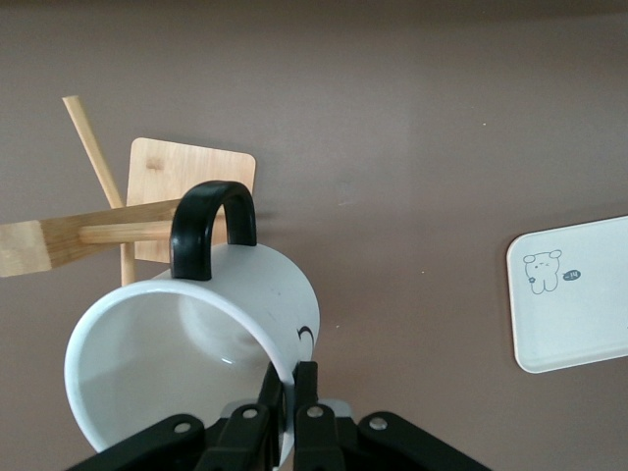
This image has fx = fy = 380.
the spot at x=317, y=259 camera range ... 53.4 centimeters
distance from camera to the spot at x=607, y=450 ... 61.4 centimeters
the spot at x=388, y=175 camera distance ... 52.4 centimeters
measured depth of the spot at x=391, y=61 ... 50.3 centimeters
